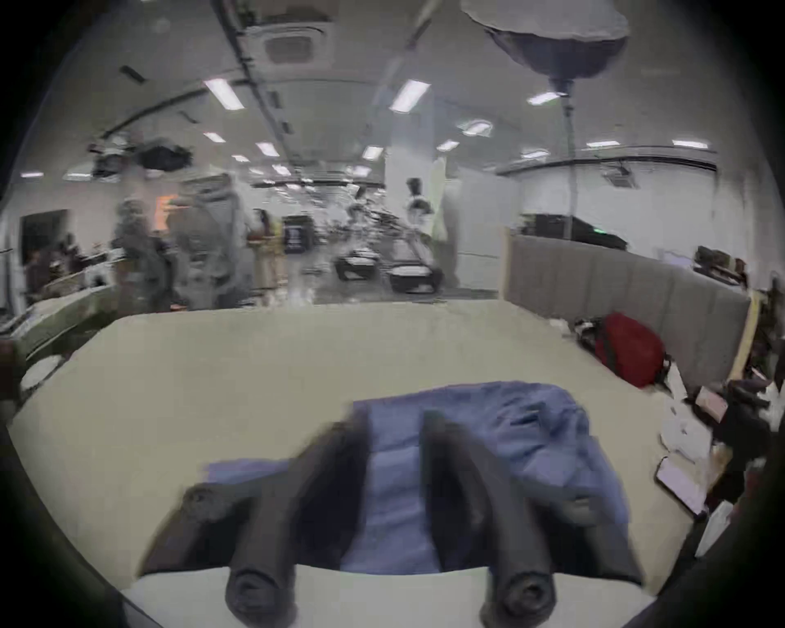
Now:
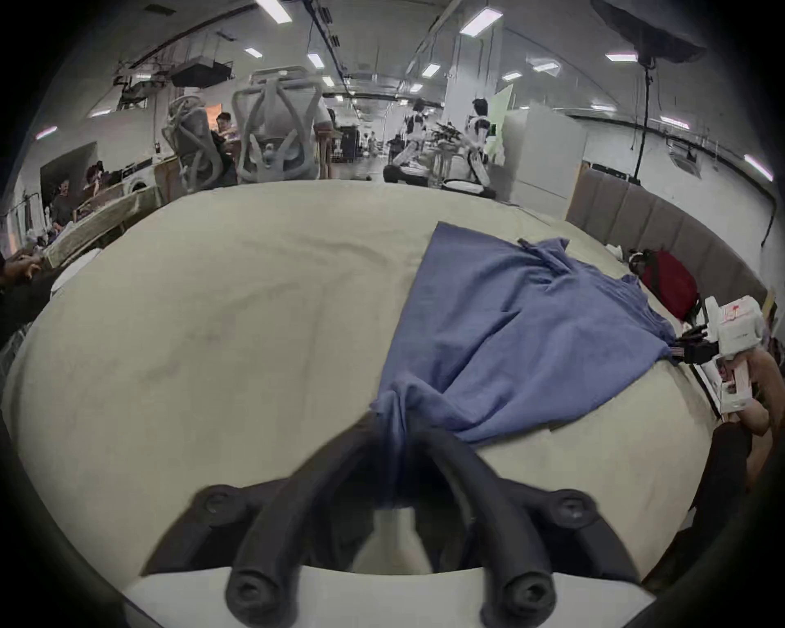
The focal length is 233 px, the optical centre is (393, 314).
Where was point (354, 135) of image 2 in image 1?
[309, 224]
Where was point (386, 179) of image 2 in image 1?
[336, 273]
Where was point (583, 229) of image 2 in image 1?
[522, 303]
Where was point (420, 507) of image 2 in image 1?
on the gripper
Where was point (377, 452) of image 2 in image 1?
on the gripper
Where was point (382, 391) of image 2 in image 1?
out of view
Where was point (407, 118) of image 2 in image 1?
[350, 208]
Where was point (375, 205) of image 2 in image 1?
[260, 361]
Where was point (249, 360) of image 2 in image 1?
out of view
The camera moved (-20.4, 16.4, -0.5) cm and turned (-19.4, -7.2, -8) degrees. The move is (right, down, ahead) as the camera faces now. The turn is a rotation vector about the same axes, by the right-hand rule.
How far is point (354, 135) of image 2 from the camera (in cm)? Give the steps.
Same point in image 1: (309, 224)
Lens distortion: too large to triangulate
Estimated depth ≈ 533.2 cm
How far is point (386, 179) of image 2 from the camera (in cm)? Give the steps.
Same point in image 1: (336, 273)
Lens distortion: too large to triangulate
Estimated depth ≈ 321.3 cm
